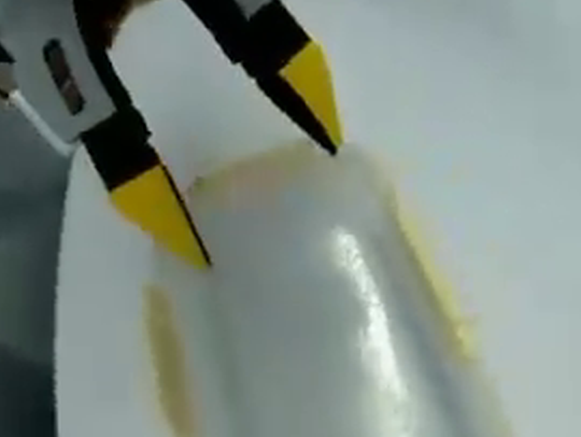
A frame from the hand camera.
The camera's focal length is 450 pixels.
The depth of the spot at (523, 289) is 223 mm.
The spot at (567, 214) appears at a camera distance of 243 mm.
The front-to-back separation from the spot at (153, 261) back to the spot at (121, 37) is 234 mm.
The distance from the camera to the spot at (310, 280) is 259 mm.
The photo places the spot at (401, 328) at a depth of 228 mm.
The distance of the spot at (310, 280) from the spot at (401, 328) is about 59 mm.
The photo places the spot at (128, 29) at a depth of 542 mm.
